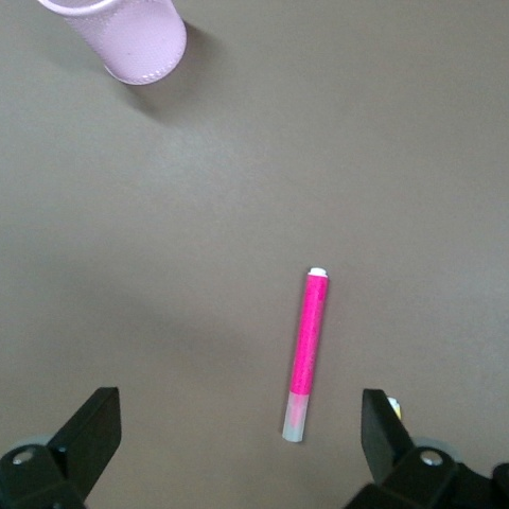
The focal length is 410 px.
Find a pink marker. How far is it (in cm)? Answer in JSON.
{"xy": [305, 350], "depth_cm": 31.5}
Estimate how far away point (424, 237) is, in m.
0.321
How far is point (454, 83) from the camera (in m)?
0.331
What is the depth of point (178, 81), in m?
0.365
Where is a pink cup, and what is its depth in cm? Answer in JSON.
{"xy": [126, 38], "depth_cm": 30.4}
